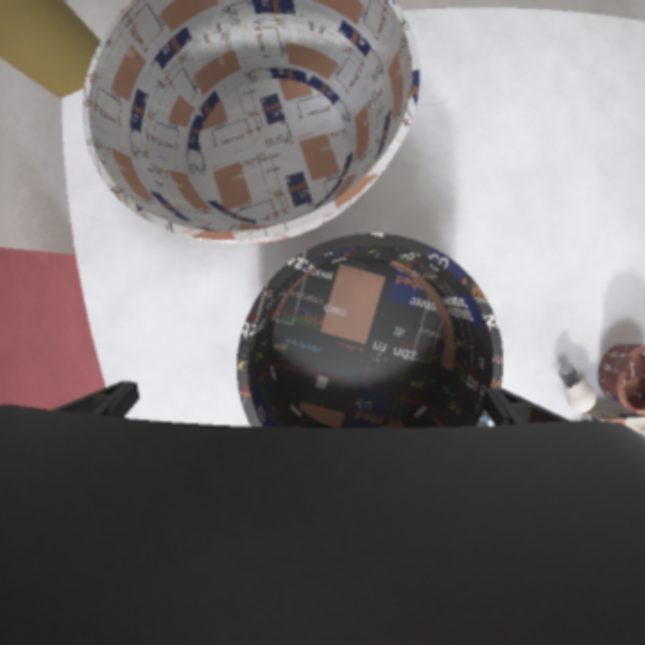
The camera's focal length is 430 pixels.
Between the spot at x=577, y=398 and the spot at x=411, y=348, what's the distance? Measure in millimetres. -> around 117 mm
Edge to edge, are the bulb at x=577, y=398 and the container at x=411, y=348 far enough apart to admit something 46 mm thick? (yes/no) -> yes
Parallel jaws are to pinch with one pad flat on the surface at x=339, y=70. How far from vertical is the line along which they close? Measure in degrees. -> around 74°
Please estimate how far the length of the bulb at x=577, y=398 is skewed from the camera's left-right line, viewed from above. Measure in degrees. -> around 52°
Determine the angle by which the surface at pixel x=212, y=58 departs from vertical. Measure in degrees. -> around 14°
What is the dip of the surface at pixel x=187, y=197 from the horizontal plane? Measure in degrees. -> around 75°
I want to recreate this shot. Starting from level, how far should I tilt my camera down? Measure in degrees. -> around 85°
